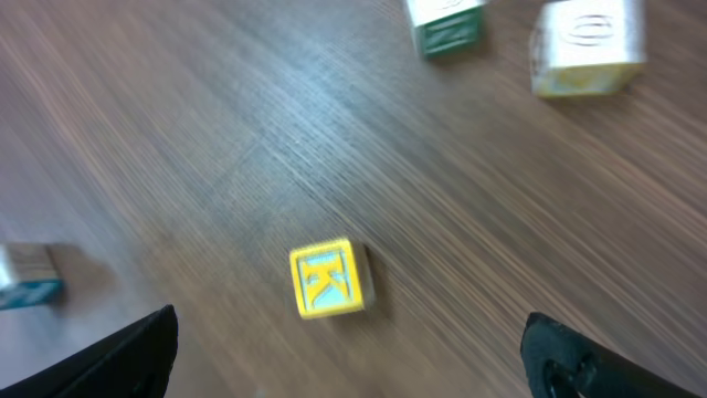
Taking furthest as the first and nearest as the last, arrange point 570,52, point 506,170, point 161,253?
point 161,253 → point 506,170 → point 570,52

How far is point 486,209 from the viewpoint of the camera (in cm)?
18.0

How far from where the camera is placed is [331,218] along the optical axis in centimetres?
19.8

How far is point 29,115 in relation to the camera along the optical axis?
266 millimetres

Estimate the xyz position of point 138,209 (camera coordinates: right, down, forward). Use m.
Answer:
(-0.136, 0.008, 0.230)

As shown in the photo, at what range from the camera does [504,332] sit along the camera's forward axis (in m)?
0.169

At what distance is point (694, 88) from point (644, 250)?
79 mm

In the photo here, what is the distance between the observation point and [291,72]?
219mm

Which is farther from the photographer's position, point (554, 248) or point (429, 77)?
point (429, 77)

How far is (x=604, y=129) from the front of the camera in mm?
172

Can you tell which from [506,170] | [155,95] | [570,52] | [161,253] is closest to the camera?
[570,52]

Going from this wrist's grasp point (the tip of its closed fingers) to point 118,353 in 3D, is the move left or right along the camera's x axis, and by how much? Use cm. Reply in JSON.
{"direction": "left", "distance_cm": 4.6}

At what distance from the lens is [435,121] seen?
0.632ft

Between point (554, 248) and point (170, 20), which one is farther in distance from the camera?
point (170, 20)

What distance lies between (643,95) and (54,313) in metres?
0.362

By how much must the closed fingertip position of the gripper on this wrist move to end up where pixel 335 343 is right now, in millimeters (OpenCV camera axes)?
(-8, 41, 92)

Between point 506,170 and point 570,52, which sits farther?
point 506,170

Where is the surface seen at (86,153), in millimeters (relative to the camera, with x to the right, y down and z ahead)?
(-184, -31, 248)

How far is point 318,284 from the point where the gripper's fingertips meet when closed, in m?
0.069

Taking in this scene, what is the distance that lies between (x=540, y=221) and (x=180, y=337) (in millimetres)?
207

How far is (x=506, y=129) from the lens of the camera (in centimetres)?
18.3

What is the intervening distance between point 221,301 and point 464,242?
13.9 cm

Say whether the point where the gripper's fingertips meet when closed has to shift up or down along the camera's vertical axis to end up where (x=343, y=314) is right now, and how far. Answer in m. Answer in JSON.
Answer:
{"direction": "down", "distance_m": 0.027}

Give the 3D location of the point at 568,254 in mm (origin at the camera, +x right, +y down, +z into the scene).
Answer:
(103, 27, 168)

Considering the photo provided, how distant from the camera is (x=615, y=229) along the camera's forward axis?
0.540 feet

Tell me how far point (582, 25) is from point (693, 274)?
11.8 centimetres

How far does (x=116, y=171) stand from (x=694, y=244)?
1.055 ft
